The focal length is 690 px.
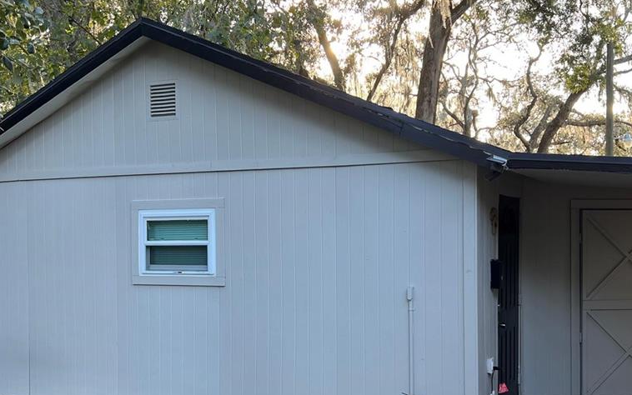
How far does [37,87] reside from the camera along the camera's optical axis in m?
11.1

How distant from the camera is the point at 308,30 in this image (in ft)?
49.1

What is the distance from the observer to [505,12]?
14089 millimetres

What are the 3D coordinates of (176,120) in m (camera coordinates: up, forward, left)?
(0.67, 6.08, 1.21)

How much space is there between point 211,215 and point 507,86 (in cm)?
1424

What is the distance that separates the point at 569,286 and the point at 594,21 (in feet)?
27.2

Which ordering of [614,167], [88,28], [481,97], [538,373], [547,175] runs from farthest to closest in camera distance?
1. [481,97]
2. [88,28]
3. [538,373]
4. [547,175]
5. [614,167]

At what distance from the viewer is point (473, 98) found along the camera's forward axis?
18943 millimetres

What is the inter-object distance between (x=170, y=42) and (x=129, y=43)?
1.43 ft

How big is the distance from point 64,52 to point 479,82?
11.1 metres

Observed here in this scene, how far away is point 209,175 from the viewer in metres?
5.95

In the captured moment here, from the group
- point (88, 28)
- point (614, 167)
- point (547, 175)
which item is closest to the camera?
point (614, 167)

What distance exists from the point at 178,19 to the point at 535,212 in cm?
793

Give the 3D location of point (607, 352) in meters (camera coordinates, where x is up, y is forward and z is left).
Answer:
(-1.46, 6.37, -2.73)

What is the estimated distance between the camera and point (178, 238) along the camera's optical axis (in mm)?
6127

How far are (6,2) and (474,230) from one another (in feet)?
13.5

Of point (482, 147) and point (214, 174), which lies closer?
point (482, 147)

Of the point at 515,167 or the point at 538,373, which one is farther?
the point at 538,373

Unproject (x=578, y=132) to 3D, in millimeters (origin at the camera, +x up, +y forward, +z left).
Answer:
(1731, 18106, -7032)

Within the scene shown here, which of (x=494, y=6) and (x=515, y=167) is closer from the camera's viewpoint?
(x=515, y=167)

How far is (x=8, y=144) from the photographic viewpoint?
273 inches

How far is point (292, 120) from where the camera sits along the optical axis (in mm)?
5571

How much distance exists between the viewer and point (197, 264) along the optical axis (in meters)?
6.03
